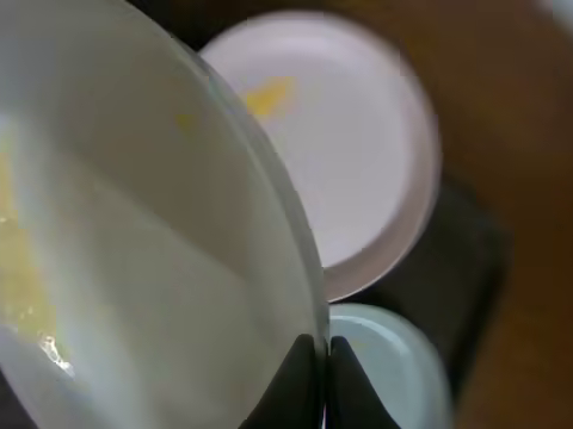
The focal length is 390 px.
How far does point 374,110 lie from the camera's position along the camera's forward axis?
273 millimetres

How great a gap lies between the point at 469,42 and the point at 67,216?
0.323 metres

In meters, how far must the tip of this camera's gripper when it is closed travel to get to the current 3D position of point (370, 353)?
0.213

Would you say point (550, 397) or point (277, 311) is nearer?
point (277, 311)

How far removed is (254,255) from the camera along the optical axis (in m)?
0.109

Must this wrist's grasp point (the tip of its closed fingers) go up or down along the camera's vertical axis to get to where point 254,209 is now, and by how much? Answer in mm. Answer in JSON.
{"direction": "up", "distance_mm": 36}

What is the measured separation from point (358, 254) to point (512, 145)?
6.94 inches

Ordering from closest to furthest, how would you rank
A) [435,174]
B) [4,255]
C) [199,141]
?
1. [199,141]
2. [4,255]
3. [435,174]

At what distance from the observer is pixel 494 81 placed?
31.9 cm

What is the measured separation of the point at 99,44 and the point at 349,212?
202mm

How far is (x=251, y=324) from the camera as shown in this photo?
0.115m

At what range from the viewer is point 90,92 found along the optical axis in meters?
0.119

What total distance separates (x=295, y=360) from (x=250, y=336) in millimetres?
40

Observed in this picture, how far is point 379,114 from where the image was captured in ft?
0.899

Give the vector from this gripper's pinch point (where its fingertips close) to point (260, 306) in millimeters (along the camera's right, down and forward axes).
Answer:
(-15, -8, 17)

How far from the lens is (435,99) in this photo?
305mm

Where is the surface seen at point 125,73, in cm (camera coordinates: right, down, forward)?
(-4.5, -4.0, 11.2)

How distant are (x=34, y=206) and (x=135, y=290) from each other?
0.161 ft

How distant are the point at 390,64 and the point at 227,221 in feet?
0.658

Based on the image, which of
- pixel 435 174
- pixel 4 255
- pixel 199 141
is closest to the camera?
pixel 199 141

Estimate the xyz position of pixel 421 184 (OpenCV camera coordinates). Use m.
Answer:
(0.100, -0.022, 0.276)

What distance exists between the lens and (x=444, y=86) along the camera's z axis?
0.307 metres

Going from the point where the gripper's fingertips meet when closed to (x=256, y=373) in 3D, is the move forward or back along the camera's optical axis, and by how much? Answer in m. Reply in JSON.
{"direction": "forward", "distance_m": 0.024}

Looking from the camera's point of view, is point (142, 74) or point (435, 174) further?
point (435, 174)

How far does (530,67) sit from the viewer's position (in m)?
0.328

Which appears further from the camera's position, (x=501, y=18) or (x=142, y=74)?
(x=501, y=18)

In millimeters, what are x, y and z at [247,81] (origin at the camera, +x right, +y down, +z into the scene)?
(-24, -83, 245)
